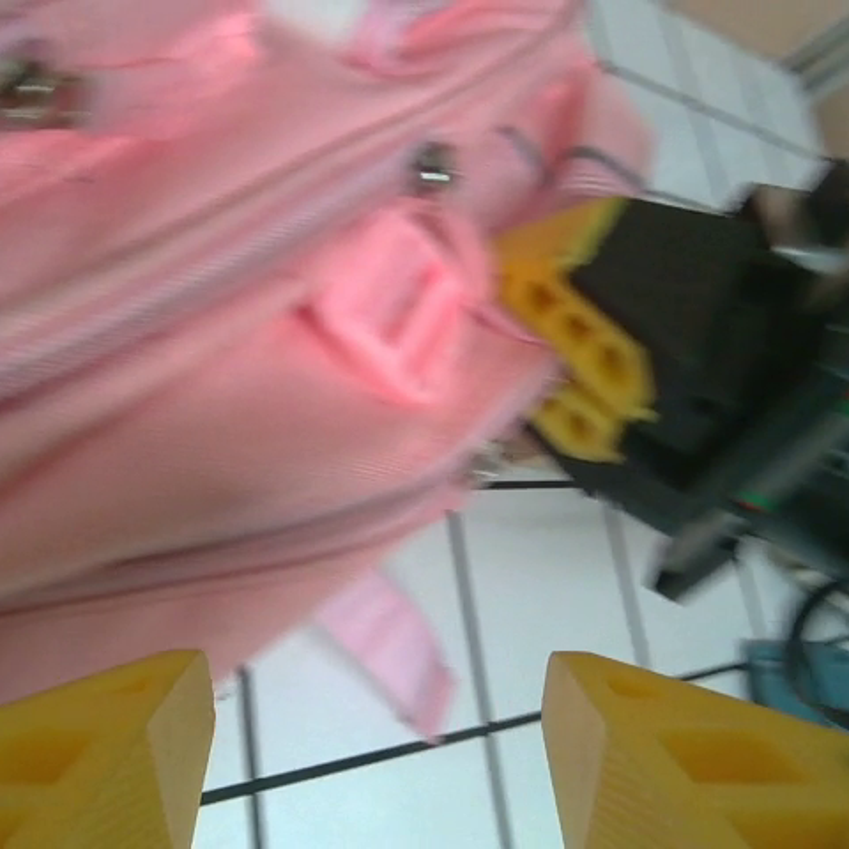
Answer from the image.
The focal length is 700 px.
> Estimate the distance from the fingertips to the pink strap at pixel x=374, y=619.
Approximately 0.178 m.
